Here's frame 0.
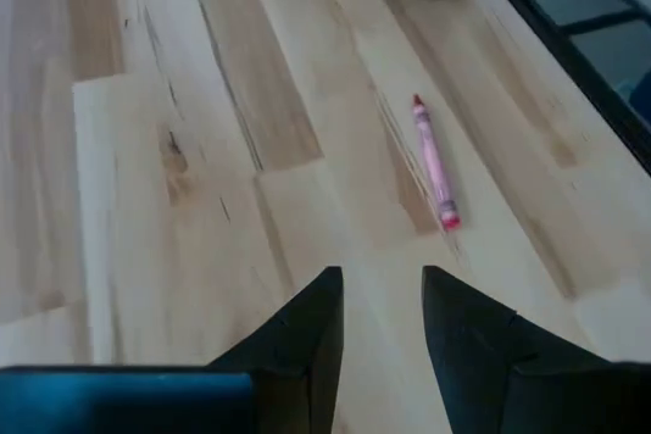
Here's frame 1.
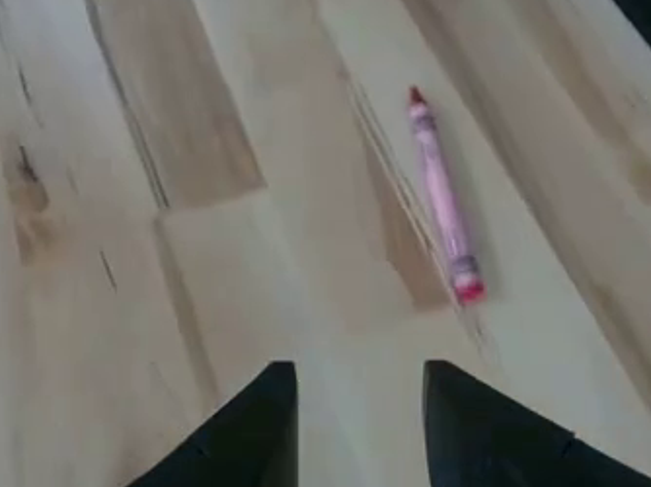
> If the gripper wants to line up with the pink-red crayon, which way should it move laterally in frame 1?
right
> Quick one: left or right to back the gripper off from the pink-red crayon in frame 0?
left
